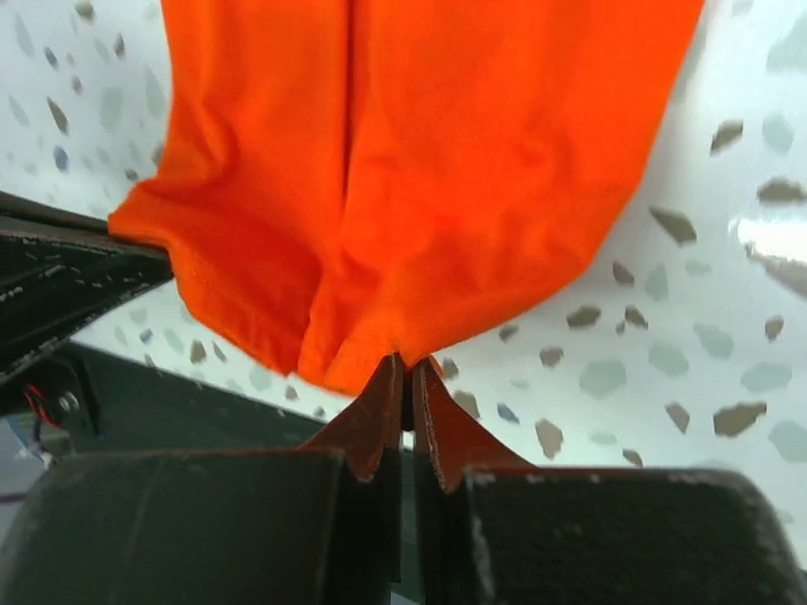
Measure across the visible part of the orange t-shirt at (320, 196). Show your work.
Real size ≈ 19.1 cm
Endpoints: (129, 196), (628, 196)
Size in the image = 628 − 129 = 499 px
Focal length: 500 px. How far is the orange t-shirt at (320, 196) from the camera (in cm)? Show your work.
Distance = focal length × real size ÷ size in the image = 500 × 19.1 ÷ 499 = 19.1 cm
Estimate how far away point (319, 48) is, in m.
0.194
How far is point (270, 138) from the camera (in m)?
0.215
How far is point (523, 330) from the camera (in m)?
0.210
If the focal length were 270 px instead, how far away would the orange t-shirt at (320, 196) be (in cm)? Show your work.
Distance = focal length × real size ÷ size in the image = 270 × 19.1 ÷ 499 = 10.3 cm
